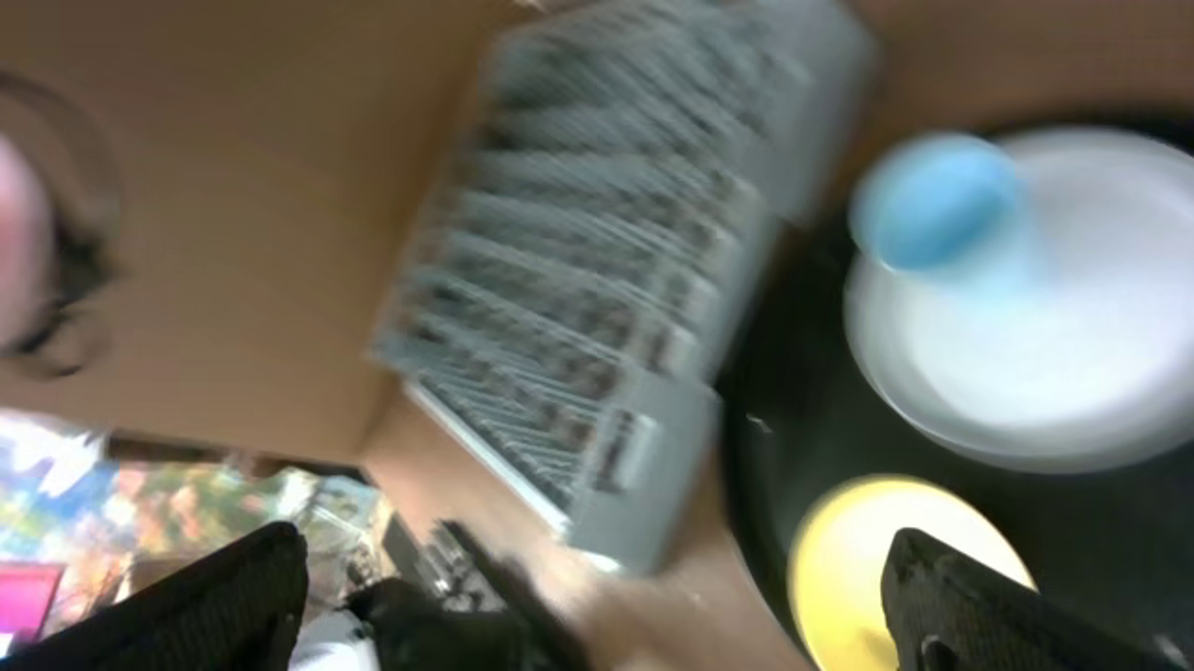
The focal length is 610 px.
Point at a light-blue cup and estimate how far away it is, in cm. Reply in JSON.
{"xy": [943, 226], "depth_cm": 33.5}
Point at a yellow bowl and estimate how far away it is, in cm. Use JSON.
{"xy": [881, 504], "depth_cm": 34.6}
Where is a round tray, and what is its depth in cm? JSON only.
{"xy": [1096, 528], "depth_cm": 29.9}
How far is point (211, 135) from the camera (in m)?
0.746
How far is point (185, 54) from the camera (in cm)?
71.2
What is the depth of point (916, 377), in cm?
38.0
